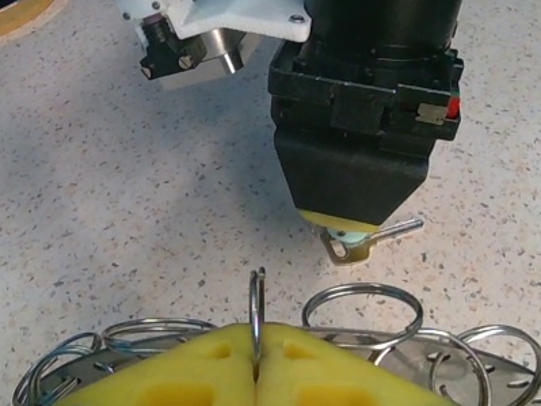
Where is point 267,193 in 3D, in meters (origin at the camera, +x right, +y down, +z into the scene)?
(-0.002, -0.006, 0.300)

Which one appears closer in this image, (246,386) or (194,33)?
(246,386)

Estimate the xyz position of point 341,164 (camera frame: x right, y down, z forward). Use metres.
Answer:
(0.026, -0.015, 0.200)

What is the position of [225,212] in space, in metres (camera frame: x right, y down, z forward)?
(-0.025, 0.005, 0.293)

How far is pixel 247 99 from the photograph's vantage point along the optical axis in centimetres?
35.2

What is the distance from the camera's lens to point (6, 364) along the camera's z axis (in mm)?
244

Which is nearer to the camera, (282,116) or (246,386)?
(246,386)

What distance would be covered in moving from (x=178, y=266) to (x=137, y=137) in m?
0.105

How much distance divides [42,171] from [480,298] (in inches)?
10.10

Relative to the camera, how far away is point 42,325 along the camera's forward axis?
0.256 metres

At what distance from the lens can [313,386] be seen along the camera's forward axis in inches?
2.89

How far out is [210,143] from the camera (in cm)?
32.9

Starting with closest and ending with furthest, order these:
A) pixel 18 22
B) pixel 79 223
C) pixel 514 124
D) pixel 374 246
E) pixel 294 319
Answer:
1. pixel 294 319
2. pixel 374 246
3. pixel 79 223
4. pixel 514 124
5. pixel 18 22

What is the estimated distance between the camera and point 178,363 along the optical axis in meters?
0.077

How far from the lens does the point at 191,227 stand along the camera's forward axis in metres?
0.287

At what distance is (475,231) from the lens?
0.273 meters

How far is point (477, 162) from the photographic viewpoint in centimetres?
30.3

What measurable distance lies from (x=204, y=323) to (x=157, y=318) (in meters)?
0.029

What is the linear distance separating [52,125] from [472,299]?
27.8cm

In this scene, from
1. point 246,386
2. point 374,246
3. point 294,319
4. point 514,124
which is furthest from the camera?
point 514,124

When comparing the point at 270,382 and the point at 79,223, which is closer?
the point at 270,382

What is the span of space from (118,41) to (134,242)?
20.3 cm

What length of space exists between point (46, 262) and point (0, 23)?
0.257m
